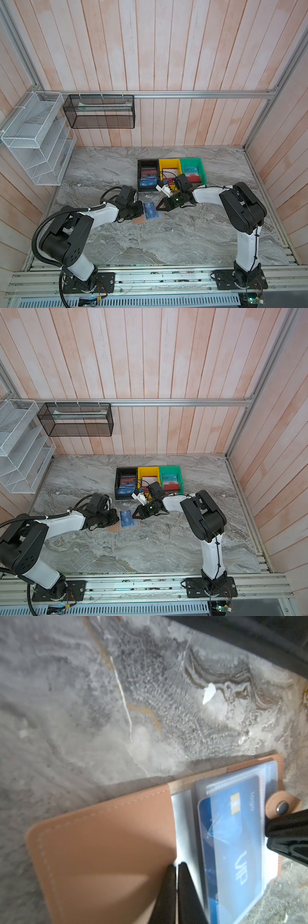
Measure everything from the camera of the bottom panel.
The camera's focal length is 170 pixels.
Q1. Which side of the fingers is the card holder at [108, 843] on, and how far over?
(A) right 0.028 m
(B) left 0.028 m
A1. B

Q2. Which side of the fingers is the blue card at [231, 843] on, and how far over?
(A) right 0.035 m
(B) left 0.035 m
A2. A

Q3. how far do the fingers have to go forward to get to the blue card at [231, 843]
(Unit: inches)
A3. 0.6 in

